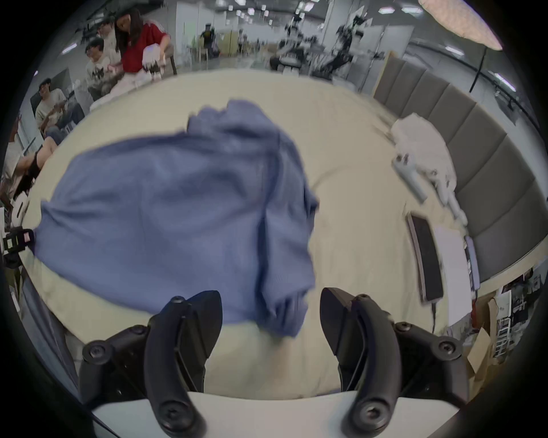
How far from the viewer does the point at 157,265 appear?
0.145 meters

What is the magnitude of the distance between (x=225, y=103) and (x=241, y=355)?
52.1 cm

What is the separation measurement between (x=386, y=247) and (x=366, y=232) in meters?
0.042

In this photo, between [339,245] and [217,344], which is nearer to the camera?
[217,344]

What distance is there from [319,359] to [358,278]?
109 mm

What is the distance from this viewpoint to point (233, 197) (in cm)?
20.1

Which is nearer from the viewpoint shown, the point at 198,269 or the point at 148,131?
the point at 198,269

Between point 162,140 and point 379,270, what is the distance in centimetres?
42.0

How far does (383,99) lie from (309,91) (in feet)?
1.778

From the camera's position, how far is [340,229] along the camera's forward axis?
0.694 ft

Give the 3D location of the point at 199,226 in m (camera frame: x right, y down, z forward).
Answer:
(-0.087, 0.008, 0.175)

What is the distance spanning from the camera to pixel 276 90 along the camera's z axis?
46.0cm

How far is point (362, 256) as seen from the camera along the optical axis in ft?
0.640

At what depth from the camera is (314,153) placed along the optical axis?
0.287 metres

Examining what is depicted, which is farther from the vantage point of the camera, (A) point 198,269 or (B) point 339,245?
(B) point 339,245

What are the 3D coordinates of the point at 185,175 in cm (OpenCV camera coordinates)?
(-12.7, -6.3, 20.5)

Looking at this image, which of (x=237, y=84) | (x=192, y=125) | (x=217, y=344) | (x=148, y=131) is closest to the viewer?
(x=217, y=344)

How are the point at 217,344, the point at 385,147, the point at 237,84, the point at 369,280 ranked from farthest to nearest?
the point at 237,84, the point at 385,147, the point at 369,280, the point at 217,344

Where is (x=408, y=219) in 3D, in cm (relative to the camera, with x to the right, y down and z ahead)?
(25.9, 0.0, 24.4)

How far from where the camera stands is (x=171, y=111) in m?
0.325

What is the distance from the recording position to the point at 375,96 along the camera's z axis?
68.9 centimetres

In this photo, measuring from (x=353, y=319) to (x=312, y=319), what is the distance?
0.102 m

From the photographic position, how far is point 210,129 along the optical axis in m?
0.237
